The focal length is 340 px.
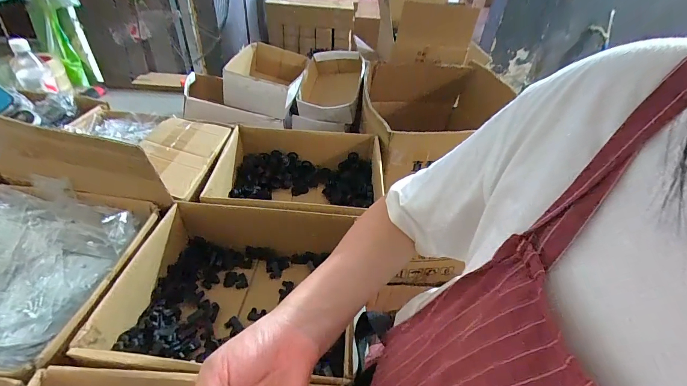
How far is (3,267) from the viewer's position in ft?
1.423

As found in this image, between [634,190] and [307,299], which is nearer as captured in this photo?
[634,190]

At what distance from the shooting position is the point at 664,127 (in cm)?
16.7

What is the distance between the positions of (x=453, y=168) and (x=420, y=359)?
0.164m

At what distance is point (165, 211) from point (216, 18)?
2.308 meters

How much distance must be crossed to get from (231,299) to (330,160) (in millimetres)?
369

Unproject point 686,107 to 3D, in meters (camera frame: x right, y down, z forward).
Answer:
(0.167, -0.042, 0.164)

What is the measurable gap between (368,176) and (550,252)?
1.889ft

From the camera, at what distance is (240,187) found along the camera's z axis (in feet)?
2.285

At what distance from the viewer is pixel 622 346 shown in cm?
15.6

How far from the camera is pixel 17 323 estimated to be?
1.268 feet

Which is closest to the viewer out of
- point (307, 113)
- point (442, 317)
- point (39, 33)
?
point (442, 317)

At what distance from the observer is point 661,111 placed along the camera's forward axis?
171 mm

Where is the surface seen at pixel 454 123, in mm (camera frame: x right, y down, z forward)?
(403, -252, 1224)

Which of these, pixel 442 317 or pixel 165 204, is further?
pixel 165 204

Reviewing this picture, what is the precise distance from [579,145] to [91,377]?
476mm

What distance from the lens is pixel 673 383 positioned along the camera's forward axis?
0.139 metres

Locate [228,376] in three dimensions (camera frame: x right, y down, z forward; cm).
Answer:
(-8.2, 13.0, 23.9)

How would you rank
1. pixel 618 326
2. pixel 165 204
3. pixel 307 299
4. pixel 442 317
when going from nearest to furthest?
pixel 618 326, pixel 442 317, pixel 307 299, pixel 165 204

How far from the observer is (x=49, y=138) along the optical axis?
47.8 centimetres

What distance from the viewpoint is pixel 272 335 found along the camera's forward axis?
268mm

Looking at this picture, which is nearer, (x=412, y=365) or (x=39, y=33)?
(x=412, y=365)

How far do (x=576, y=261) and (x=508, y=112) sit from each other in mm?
132
